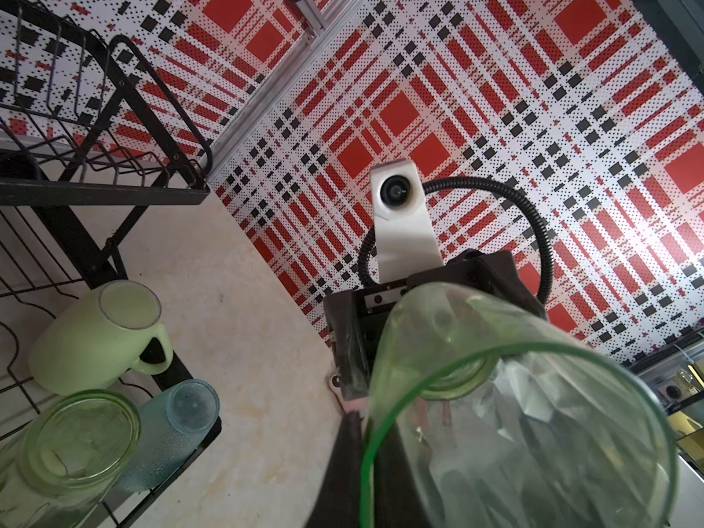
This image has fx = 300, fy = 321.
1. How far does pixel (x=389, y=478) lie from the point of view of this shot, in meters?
0.066
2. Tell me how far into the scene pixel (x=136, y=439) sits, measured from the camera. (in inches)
8.8
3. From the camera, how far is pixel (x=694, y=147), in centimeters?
54.9
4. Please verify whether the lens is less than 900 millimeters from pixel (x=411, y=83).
Yes.
